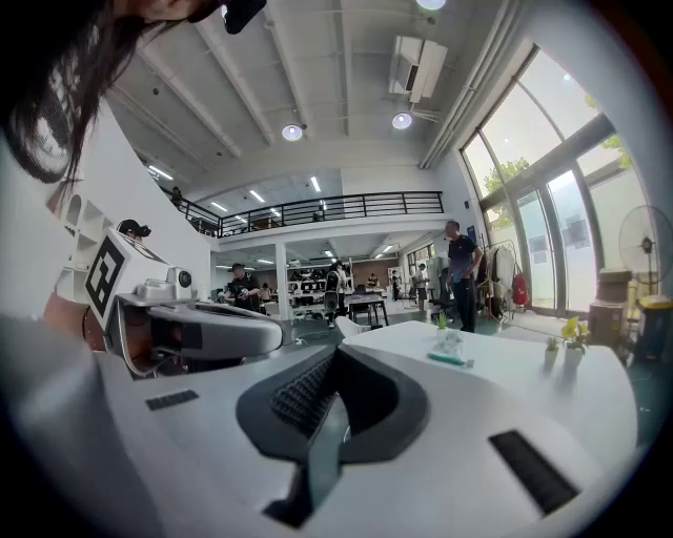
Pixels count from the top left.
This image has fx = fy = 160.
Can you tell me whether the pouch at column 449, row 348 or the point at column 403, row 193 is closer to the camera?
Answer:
The pouch at column 449, row 348.
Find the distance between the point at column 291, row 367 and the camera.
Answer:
0.07 meters.
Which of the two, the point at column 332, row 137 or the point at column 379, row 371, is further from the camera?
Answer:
The point at column 332, row 137.
